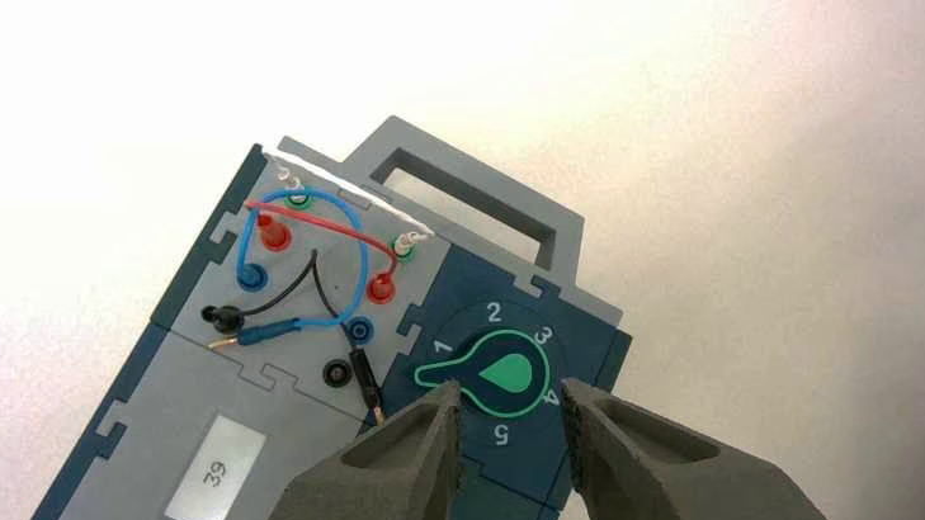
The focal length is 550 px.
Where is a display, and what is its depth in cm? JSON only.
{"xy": [215, 473], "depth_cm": 25.9}
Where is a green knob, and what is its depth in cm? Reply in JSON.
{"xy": [505, 370], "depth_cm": 26.9}
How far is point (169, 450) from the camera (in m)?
0.26
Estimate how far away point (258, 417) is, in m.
0.27
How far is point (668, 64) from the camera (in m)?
0.43
